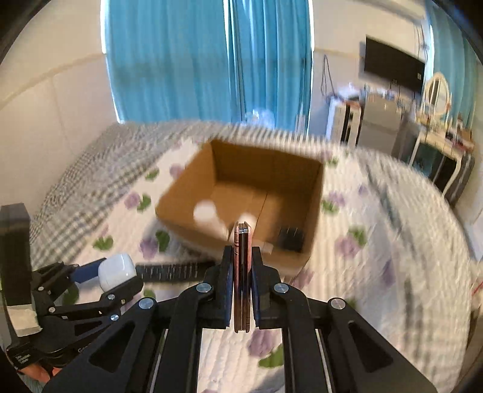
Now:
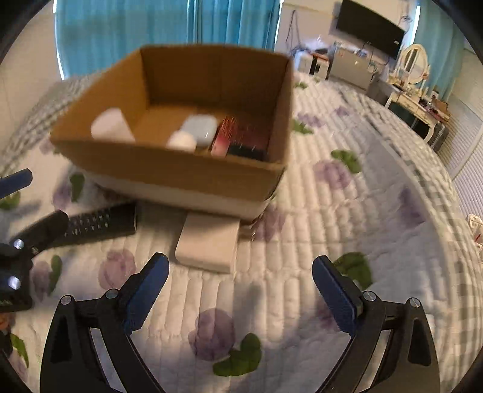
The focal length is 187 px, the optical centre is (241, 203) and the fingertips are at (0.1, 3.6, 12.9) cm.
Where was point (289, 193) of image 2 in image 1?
[316, 259]
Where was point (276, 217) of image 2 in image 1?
[307, 275]
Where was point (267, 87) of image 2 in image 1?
[306, 179]
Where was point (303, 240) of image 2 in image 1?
[322, 290]
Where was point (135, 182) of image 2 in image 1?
[217, 251]
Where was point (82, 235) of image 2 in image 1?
[175, 279]
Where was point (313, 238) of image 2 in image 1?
[328, 289]
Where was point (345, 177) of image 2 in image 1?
[354, 249]
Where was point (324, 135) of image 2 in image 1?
[346, 213]
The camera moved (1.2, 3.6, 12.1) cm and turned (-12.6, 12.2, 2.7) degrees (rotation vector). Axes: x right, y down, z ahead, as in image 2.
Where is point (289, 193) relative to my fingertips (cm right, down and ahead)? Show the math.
Match in image 1: (316, 259)
Lens distortion: too large to triangulate
Depth ≈ 19.4 cm
Right of the camera = (x − centre x) × depth / focal length = (289 − 241) × 19.4 / 187 = 5.0 cm
Down from the camera = (y − centre y) × depth / focal length = (193 − 203) × 19.4 / 187 = -1.0 cm
Offset = (right, down, depth) − fingertips = (5.0, -1.0, 19.4) − (0.1, 3.6, 12.9) = (4.9, -4.6, 6.5) cm
Would the fingertips close on that exact spot? no
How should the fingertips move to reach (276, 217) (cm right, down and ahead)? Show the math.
Match in image 1: (307, 275)
Lens distortion: too large to triangulate
Depth ≈ 18.3 cm
Right of the camera = (x − centre x) × depth / focal length = (276 − 241) × 18.3 / 187 = 3.4 cm
Down from the camera = (y − centre y) × depth / focal length = (217 − 203) × 18.3 / 187 = 1.4 cm
Offset = (right, down, depth) − fingertips = (3.4, 1.4, 18.3) − (0.1, 3.6, 12.9) = (3.3, -2.2, 5.4) cm
Would the fingertips close on that exact spot? no
